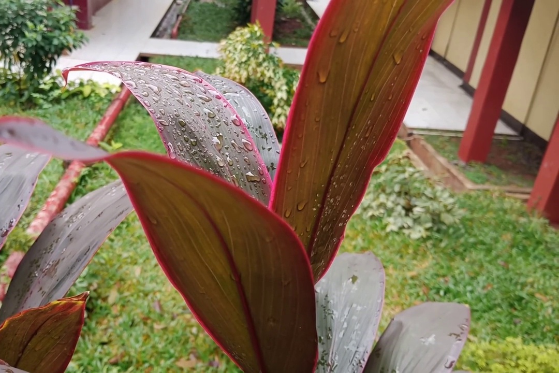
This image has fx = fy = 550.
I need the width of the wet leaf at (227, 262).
11.0 centimetres.
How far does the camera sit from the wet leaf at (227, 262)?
49.2 centimetres.
